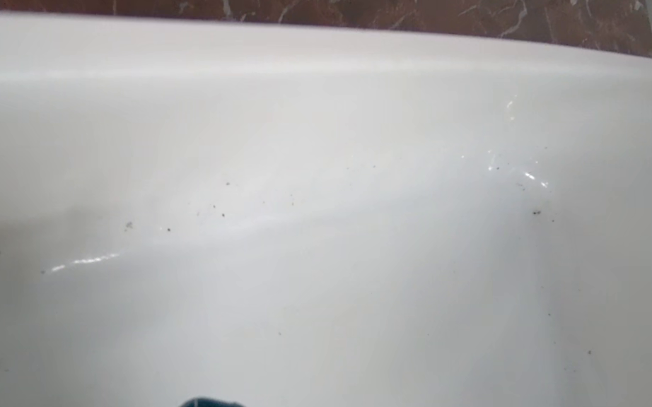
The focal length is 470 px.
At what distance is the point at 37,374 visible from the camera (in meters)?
0.099

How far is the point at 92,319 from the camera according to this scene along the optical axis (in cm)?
11.2

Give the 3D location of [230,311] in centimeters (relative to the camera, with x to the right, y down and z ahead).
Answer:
(-3.0, 3.2, 14.3)

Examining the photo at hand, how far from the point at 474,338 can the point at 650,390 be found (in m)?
0.115

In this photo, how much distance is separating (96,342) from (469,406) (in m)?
0.177

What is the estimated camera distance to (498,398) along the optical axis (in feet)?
0.801

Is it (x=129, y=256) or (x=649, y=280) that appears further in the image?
(x=649, y=280)

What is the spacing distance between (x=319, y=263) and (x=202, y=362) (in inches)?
2.30

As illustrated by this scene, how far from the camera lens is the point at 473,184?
0.855ft

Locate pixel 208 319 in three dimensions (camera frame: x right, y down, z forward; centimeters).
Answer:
(-3.5, 3.3, 13.7)

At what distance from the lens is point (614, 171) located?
28.4 centimetres

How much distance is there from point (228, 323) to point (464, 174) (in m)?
0.154

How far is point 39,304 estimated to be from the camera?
0.103 m

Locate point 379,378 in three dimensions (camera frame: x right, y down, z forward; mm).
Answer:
(20, 64, 187)

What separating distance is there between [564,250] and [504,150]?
6.5 centimetres

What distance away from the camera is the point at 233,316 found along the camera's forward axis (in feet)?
0.471

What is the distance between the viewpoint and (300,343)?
161mm

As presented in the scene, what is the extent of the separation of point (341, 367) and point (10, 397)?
4.42 inches

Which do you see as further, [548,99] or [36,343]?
[548,99]

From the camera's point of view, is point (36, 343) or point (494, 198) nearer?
point (36, 343)

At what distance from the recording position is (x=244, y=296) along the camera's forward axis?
148 millimetres

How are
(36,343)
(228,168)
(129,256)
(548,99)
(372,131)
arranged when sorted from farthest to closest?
(548,99)
(372,131)
(228,168)
(129,256)
(36,343)

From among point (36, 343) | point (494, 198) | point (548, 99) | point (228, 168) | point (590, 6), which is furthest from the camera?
point (590, 6)
